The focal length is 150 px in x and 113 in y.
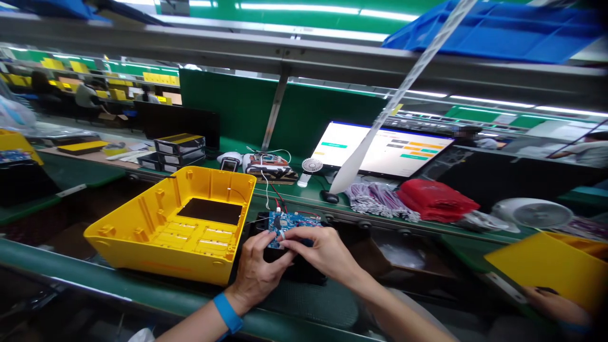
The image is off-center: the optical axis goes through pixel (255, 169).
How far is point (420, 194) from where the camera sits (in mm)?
625

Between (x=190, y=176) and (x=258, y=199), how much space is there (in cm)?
30.1

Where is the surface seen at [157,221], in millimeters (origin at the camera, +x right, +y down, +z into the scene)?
(-273, 192, 418)

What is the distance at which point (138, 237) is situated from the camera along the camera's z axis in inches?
13.76

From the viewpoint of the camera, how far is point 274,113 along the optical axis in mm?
816

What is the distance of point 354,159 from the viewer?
1.197 feet

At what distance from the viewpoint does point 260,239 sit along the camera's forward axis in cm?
27.5

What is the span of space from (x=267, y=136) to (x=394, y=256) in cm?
101.8

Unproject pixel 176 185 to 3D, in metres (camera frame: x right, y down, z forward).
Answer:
(-0.237, 0.065, 0.453)

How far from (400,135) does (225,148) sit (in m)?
0.88

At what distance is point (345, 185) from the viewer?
41.6 centimetres

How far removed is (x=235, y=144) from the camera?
3.334 ft

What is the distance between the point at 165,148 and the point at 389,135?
0.96m

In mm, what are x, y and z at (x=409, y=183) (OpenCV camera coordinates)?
(716, 87, 692)

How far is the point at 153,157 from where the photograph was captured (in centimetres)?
70.2

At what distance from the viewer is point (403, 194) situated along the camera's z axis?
0.71m
